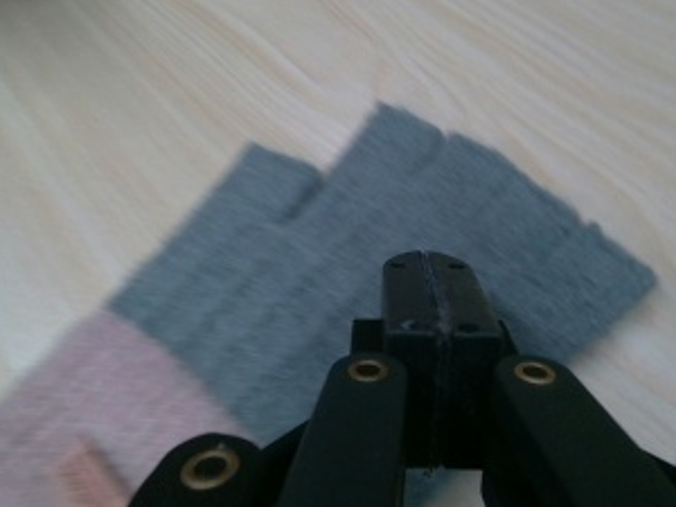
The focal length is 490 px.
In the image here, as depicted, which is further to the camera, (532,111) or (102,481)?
(532,111)

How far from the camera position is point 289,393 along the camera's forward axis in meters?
0.120

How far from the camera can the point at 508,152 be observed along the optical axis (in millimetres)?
151

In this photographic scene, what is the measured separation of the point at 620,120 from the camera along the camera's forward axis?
5.97 inches

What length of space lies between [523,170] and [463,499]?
99mm

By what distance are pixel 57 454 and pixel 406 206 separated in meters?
0.111

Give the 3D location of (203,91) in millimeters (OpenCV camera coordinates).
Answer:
(-47, -58, 178)

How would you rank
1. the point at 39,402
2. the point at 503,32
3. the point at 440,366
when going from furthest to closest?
the point at 503,32 > the point at 39,402 > the point at 440,366

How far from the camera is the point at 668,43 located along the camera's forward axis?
0.534 ft

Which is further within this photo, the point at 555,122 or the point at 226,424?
the point at 555,122

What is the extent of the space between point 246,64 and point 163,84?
0.101ft

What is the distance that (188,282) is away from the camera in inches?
5.66

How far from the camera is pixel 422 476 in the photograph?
0.090m

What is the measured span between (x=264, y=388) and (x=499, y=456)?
72 millimetres

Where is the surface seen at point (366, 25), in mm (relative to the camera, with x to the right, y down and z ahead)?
(11, -86, 184)

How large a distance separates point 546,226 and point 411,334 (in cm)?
8.2

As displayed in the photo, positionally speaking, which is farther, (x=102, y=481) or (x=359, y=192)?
(x=359, y=192)

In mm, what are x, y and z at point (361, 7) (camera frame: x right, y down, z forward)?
(10, -95, 189)

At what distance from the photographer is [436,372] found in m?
0.075

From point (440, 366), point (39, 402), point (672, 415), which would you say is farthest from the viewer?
point (39, 402)

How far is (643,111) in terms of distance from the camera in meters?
0.152

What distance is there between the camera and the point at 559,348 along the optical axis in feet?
0.382

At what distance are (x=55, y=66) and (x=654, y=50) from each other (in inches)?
8.65
